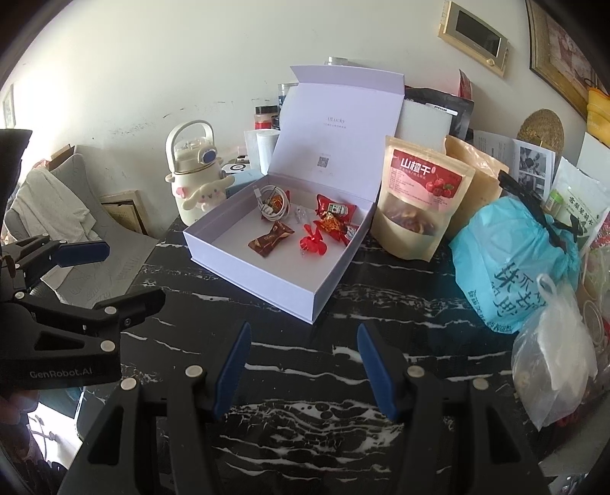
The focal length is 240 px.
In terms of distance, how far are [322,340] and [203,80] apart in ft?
2.342

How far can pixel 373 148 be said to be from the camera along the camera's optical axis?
353 millimetres

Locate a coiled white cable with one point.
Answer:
(273, 203)

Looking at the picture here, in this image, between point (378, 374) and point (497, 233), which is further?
point (497, 233)

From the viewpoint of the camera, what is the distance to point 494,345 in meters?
0.238

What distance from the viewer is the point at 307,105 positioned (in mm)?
386

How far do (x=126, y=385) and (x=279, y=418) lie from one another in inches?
7.17

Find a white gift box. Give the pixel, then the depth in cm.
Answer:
(267, 281), 26.8 cm

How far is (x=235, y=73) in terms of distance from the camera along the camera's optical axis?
0.459 m

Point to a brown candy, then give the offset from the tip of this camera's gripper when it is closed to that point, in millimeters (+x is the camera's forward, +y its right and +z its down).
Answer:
(272,239), offset (233, -50, -74)

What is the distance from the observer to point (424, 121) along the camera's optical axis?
31.4cm

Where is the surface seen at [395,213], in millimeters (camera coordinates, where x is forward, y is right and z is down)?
(336, 141, -78)

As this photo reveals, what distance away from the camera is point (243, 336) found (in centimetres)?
10.2

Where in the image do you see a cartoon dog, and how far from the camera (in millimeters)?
[207,194], 338 millimeters

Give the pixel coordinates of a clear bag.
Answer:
(553,361)

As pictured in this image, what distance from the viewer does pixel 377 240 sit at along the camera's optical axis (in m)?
0.388

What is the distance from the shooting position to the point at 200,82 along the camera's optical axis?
1.545 ft

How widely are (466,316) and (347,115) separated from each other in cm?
39.0

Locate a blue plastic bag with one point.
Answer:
[507, 266]

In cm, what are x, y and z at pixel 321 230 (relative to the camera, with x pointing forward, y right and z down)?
(38.1, 3.0, -5.4)

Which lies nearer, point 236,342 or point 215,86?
point 236,342

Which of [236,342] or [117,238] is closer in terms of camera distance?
[236,342]

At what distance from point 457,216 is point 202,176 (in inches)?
17.24
